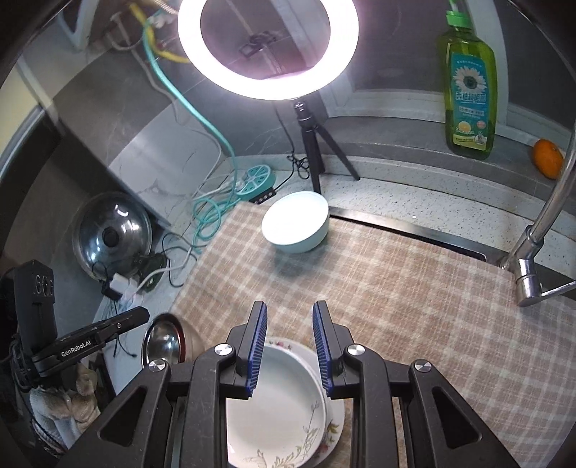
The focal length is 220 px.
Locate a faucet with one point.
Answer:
(529, 259)

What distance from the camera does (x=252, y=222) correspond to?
0.471 metres

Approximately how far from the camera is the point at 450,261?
0.253 metres

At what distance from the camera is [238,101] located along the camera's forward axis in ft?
1.429

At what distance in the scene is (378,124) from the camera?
39.3cm

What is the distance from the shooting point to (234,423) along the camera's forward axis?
0.233 meters

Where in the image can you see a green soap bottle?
(469, 90)

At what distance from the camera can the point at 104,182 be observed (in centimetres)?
50.6

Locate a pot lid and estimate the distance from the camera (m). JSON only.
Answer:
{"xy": [111, 238], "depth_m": 0.530}

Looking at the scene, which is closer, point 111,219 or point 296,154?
point 296,154

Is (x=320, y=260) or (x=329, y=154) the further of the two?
(x=329, y=154)

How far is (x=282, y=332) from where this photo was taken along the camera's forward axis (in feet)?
1.024

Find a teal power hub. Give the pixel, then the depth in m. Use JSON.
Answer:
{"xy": [257, 180], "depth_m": 0.557}

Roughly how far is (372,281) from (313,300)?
0.089 m

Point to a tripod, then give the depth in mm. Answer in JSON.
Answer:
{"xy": [313, 151], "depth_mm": 376}

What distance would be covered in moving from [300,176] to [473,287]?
1.459 feet

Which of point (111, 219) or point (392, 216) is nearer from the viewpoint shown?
point (392, 216)

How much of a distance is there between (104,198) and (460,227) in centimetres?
93.7

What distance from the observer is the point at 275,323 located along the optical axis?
12.79 inches

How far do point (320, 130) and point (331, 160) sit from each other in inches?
4.49

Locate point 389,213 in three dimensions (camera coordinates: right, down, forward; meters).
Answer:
(0.184, -0.068, 0.377)

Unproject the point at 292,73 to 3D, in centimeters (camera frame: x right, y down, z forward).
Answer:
(0.5, -25.4, 24.5)
